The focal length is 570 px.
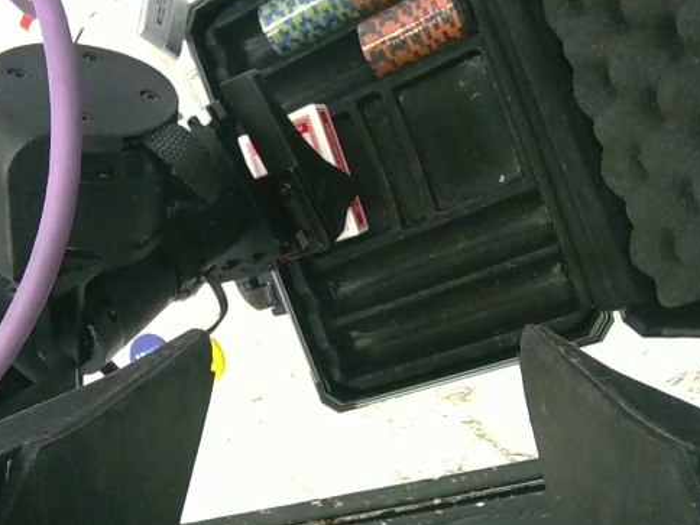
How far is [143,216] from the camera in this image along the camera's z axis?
21.0cm

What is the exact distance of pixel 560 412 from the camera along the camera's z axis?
0.111 m

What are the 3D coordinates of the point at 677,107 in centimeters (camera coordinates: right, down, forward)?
(16.3, -7.7, 27.1)

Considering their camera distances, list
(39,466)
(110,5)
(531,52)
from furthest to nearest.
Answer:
(531,52), (110,5), (39,466)

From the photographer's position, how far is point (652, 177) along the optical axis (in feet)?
0.989

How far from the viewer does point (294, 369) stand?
490mm

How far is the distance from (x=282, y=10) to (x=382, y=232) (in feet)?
0.557

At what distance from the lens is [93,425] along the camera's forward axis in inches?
3.61

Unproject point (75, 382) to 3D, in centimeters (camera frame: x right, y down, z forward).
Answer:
(-9.8, 4.3, 20.7)

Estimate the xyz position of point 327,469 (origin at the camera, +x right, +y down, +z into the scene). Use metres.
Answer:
(-0.019, 0.180, 0.491)

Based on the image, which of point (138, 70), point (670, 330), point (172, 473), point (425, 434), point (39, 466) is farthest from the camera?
point (425, 434)

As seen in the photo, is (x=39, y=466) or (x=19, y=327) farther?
(x=19, y=327)

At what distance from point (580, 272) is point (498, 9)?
17.0cm

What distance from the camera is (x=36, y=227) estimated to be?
17.7cm

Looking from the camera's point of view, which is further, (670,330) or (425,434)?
(425,434)

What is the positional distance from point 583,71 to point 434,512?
1.163 ft

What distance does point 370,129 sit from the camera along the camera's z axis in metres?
0.422

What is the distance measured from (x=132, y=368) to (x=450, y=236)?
32.0 centimetres

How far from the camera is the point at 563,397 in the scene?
4.28 inches

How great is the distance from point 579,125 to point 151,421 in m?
0.301

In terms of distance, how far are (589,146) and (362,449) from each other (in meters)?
0.301

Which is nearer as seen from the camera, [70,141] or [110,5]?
[70,141]

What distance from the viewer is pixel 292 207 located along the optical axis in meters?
0.311
